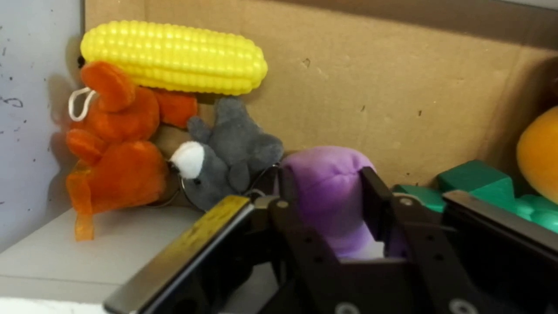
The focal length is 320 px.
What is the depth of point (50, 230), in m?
0.15
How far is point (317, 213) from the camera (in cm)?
15.4
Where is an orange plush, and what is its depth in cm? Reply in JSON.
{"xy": [115, 180], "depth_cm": 16.0}
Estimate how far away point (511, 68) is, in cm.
20.6
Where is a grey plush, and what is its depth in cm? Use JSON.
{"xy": [246, 148], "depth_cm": 18.0}
